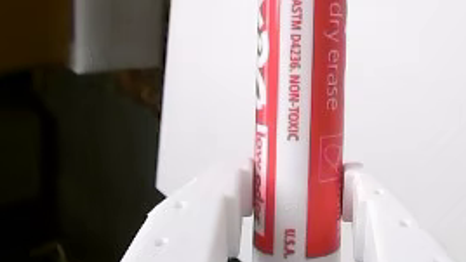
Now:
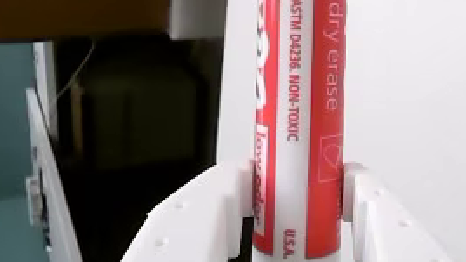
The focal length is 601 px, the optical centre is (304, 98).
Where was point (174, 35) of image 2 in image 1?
[78, 68]
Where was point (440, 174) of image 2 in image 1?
[408, 166]
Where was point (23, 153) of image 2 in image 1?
out of view
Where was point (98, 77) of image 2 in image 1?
out of view
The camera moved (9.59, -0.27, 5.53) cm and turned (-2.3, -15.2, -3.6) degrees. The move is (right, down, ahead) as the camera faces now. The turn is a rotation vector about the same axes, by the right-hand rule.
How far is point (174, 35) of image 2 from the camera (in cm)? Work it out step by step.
In image 1: (78, 68)
Lens distortion: small
Corrected for the turn = (78, 68) rotated by (2.3, 15.2, 3.6) degrees = (249, 38)
Shift in x = 249 - 174 = 75 px
Pixels from centre = 249 - 304 = -55 px
Depth = (focal length * move right - pixels from centre * move ahead) / shift = (601 * 9.59 - (-55) * 5.53) / 75 = (5763.59 - (-304.15)) / 75 = 6067.74 / 75 = 80.9 cm
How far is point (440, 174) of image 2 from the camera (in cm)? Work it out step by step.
In image 1: (408, 166)
Lens distortion: small
Corrected for the turn = (408, 166) rotated by (2.3, 15.2, 3.6) degrees = (579, 159)
Shift in x = 579 - 440 = 139 px
Pixels from centre = 579 - 304 = 275 px
Depth = (focal length * move right - pixels from centre * move ahead) / shift = (601 * 9.59 - 275 * 5.53) / 139 = (5763.59 - 1520.75) / 139 = 4242.84 / 139 = 30.5 cm
